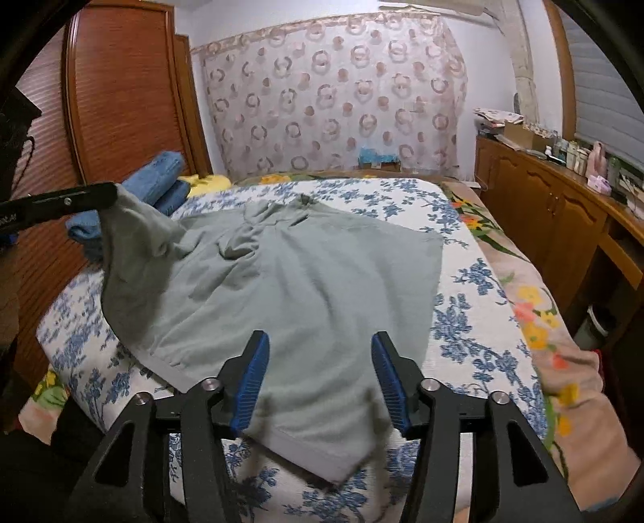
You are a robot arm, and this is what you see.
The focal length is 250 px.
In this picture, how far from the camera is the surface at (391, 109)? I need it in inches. Its depth is about 63.9 inches.
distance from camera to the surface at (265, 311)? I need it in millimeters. The camera is 192 millimeters from the surface at (265, 311).
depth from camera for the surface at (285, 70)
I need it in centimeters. It's 152.8 centimeters away.
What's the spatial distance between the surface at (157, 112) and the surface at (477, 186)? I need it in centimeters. Straight line: 229.3 centimeters.
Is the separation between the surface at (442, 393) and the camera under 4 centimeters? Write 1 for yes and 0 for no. 0
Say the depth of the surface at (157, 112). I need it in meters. Depth: 0.865 meters.
